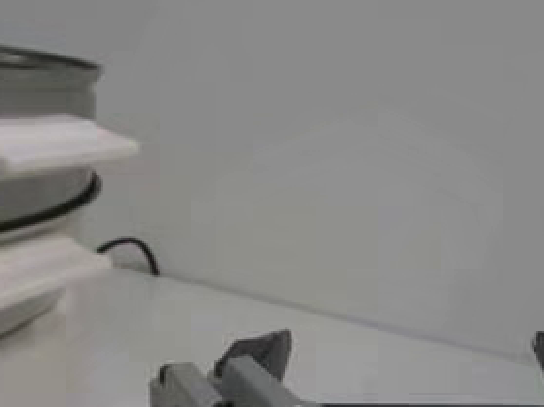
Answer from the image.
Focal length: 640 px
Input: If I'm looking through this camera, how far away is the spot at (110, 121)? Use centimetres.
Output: 69.1 centimetres
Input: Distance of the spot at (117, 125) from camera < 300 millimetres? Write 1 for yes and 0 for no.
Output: 0
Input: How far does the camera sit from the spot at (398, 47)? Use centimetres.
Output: 54.8 centimetres
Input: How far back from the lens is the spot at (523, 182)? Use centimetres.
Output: 51.8 centimetres
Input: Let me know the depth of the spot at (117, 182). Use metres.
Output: 0.700 metres
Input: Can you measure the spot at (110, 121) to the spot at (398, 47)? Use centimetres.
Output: 31.2 centimetres
